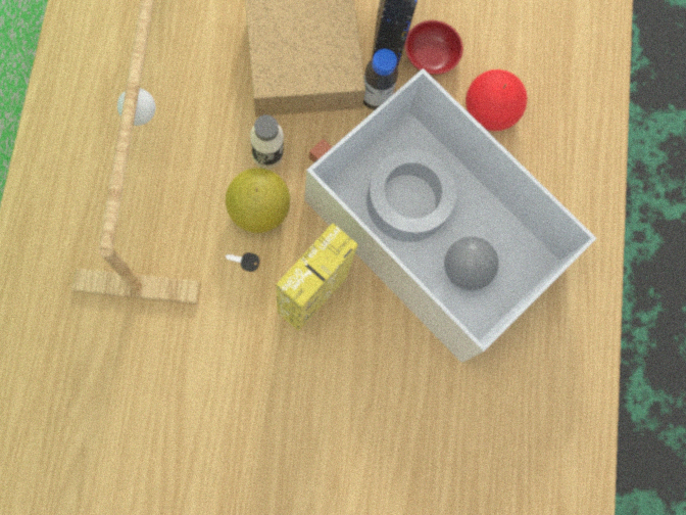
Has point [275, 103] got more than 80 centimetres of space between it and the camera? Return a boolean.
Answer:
true
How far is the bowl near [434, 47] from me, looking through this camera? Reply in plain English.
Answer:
In this image, the depth of the bowl near [434, 47] is roughly 116.2 centimetres.
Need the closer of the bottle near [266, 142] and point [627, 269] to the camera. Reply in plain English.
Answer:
Comparing the bottle near [266, 142] and point [627, 269], the smaller distance from the camera belongs to the bottle near [266, 142].
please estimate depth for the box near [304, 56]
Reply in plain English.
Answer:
The range from the camera to the box near [304, 56] is 108.3 centimetres.
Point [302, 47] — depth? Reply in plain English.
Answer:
The distance from the camera to point [302, 47] is 108.6 centimetres.
